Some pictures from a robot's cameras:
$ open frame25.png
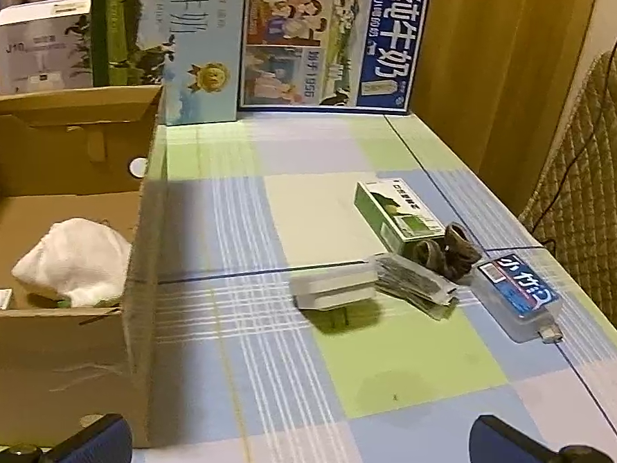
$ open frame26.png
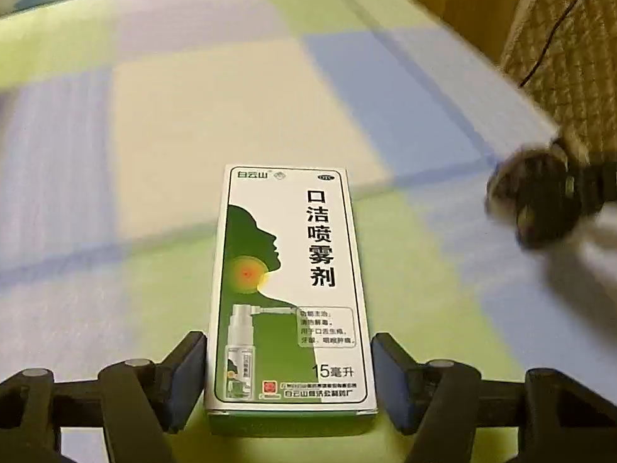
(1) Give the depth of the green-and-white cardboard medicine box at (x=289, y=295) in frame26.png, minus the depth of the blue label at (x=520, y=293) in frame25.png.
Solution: -28 centimetres
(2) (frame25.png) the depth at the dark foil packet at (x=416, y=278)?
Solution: Around 47 centimetres
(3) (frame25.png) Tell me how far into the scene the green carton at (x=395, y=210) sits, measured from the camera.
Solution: Around 53 centimetres
